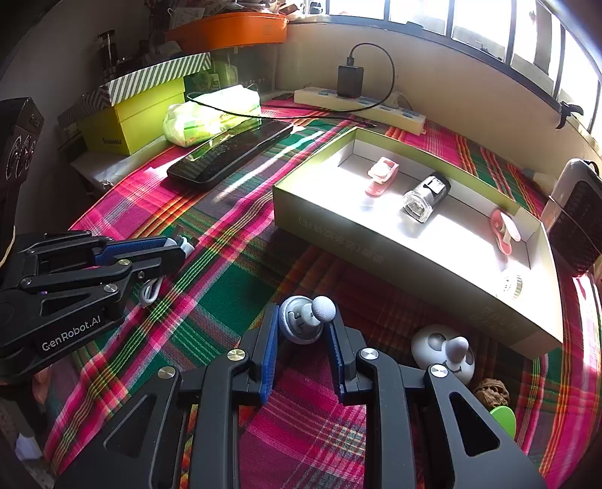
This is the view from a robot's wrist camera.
Pixel <273, 166> vs pixel <139, 238>: is the first one nearer the camera? Return a boolean.
Answer: false
I'm trying to figure out if pixel <247, 126> or pixel <359, 76> is closer to the camera. Which?
Answer: pixel <247, 126>
Farther one, pixel <439, 79> or pixel <266, 255>?
Answer: pixel <439, 79>
Is pixel <263, 124> less than 7.2 inches away from where the picture was taken? Return a boolean.
Answer: false
